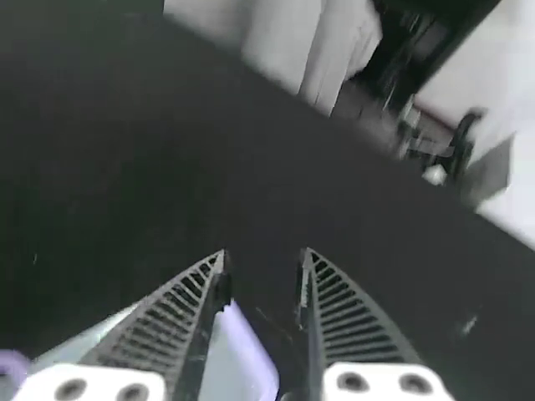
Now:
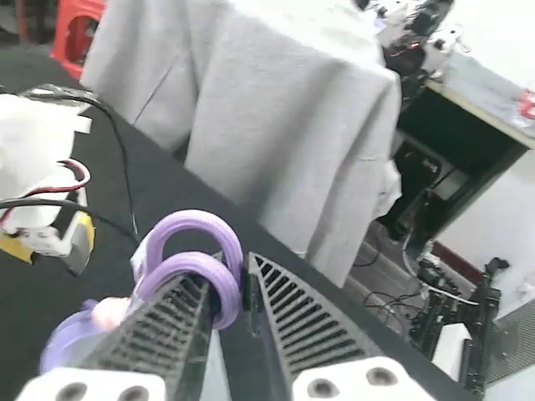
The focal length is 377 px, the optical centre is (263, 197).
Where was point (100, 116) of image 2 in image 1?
out of view
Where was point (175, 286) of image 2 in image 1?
on the gripper
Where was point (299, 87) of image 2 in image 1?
out of view
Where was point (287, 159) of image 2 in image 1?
out of view
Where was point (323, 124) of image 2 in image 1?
out of view
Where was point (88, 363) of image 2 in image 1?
on the gripper
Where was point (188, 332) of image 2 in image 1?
on the gripper
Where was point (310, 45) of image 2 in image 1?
out of view
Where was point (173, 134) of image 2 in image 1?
out of view
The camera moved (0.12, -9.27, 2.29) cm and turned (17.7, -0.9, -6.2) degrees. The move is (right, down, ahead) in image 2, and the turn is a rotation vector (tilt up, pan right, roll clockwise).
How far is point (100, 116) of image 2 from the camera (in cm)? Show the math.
Match in image 1: out of view, so can't triangulate
Depth by eye ≈ 56.0 cm
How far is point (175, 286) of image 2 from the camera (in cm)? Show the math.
Match in image 1: it moves with the camera, so can't triangulate
Depth by eye ≈ 11.0 cm
